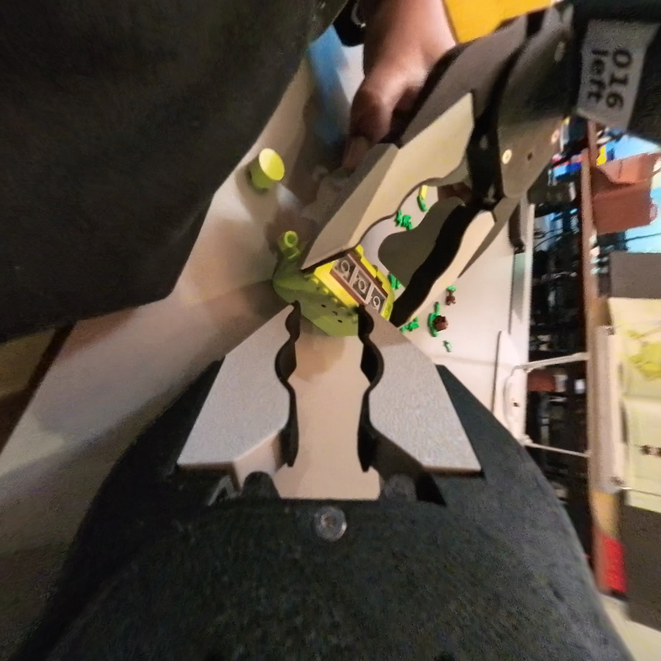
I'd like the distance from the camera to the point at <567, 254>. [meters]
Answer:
about 1.882 meters
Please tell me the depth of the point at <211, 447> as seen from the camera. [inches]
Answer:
about 2.6 inches
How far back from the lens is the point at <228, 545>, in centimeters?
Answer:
about 4.7 centimeters
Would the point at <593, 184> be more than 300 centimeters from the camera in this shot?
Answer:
no
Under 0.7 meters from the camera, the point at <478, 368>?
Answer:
yes
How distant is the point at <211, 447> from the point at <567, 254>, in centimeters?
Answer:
about 250.3 centimeters
